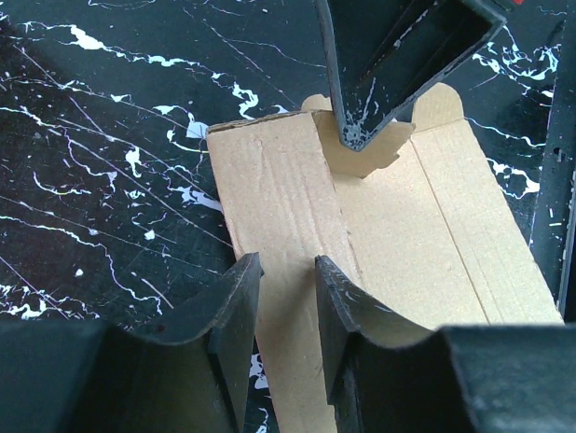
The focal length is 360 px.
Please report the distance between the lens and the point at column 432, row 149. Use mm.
267 mm, roughly.
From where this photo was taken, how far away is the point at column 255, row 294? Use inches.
Close to 5.2 in.
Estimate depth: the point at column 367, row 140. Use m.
Somewhere near 0.170 m.
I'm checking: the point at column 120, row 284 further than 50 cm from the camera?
No
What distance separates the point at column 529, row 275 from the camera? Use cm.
Estimated at 25.1 cm.
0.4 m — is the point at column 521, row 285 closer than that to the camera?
Yes
